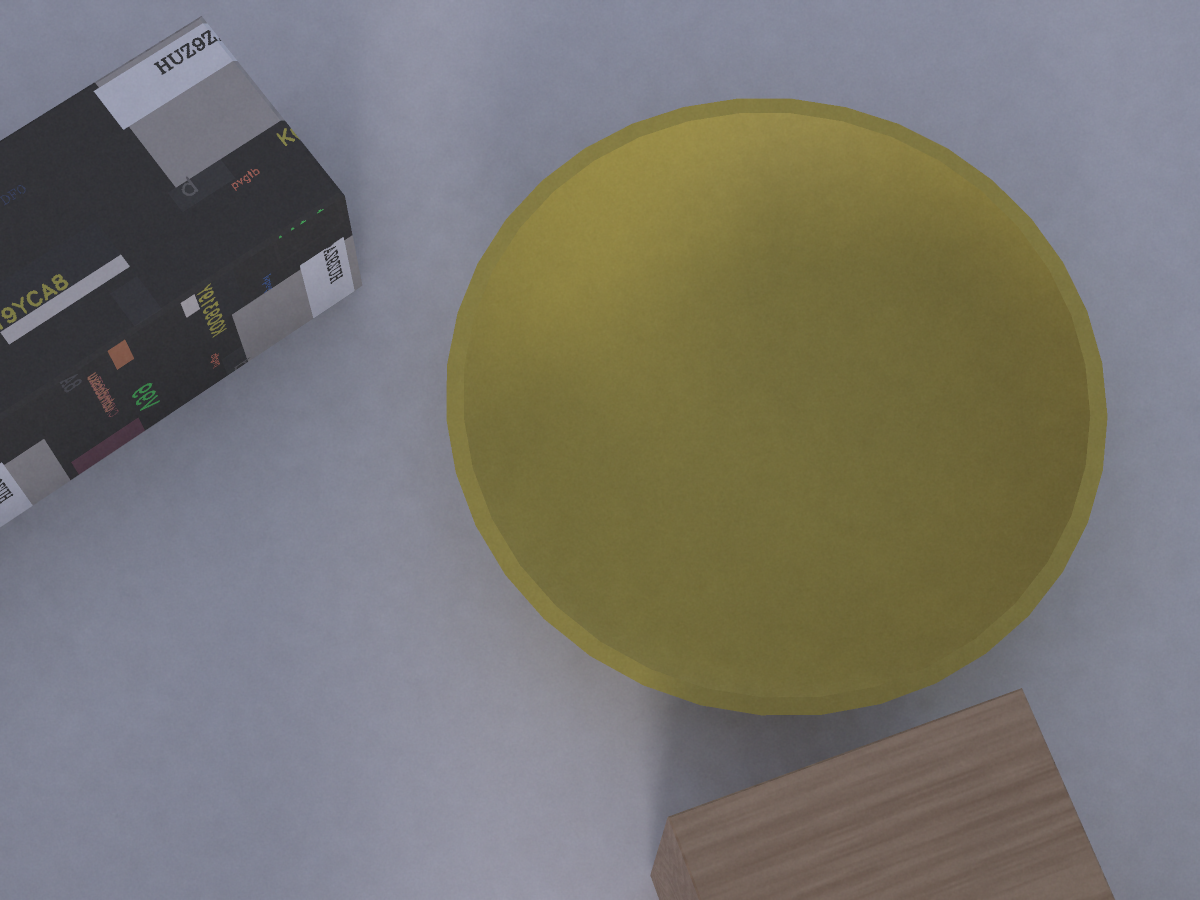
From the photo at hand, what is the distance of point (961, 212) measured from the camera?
0.39 meters

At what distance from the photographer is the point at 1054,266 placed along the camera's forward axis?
14.93 inches

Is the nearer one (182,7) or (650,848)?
(650,848)

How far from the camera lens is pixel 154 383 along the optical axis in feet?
1.24

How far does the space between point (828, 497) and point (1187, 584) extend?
0.07 m

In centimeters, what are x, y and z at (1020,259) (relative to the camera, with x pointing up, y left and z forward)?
(3.4, -7.5, 38.3)

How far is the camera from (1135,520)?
0.39m

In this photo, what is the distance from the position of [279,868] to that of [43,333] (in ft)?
0.32

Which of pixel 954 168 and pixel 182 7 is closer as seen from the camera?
pixel 954 168

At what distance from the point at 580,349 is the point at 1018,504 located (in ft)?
0.27

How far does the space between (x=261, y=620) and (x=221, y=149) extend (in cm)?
8.3

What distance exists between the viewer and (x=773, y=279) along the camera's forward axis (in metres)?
0.40

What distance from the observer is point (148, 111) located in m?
0.37

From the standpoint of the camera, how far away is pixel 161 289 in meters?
0.36

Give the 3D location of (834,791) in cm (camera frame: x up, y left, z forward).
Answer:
(-5.0, -3.4, 31.4)

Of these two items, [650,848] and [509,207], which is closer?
[650,848]

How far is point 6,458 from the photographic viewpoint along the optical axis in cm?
36.3
